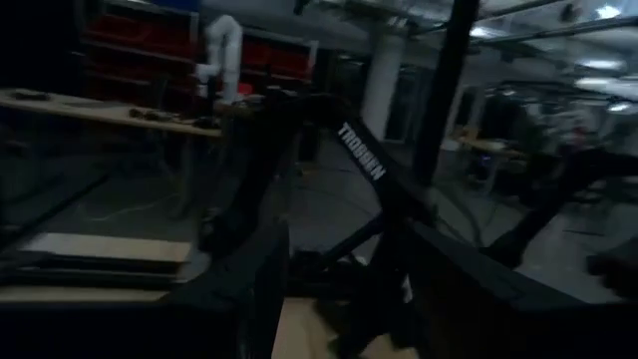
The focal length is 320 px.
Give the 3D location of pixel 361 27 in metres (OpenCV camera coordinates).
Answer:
(0.571, -2.210, 4.580)

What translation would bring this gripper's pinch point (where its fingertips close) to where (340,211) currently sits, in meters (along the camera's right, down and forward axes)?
(0.180, 0.273, 3.117)

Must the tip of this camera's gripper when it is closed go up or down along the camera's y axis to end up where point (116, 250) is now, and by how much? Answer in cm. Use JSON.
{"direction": "down", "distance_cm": 12.8}

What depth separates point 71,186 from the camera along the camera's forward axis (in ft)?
8.90

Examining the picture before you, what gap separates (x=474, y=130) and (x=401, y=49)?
1.69 meters

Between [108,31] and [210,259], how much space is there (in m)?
3.74

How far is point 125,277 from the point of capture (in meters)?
0.61

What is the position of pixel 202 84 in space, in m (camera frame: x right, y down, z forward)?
(-0.888, -0.737, 2.411)

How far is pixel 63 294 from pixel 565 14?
585.7 centimetres

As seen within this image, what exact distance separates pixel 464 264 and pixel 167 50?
3.99 metres

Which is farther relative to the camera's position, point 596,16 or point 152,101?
point 596,16

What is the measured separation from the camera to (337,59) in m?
4.64

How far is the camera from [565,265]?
3101 millimetres

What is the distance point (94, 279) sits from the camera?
0.59 m

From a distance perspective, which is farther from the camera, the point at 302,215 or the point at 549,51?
the point at 549,51

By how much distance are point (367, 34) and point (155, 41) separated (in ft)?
9.17

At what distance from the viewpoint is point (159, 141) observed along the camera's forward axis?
3.25m

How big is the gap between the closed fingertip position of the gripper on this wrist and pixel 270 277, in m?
0.04

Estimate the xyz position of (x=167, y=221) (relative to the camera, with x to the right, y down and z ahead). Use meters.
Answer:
(-1.169, 0.299, 2.451)

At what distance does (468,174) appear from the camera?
497.6 cm

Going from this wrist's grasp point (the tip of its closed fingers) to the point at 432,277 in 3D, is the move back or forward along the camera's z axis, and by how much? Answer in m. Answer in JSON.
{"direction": "back", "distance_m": 0.024}

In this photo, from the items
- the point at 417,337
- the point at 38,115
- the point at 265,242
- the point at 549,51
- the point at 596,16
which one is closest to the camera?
the point at 265,242

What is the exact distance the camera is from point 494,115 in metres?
4.88

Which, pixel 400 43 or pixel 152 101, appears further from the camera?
pixel 400 43

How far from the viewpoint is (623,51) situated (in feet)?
14.05

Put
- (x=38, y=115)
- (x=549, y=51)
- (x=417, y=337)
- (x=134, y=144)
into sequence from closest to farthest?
(x=417, y=337)
(x=38, y=115)
(x=134, y=144)
(x=549, y=51)

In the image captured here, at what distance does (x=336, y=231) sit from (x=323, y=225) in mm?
134
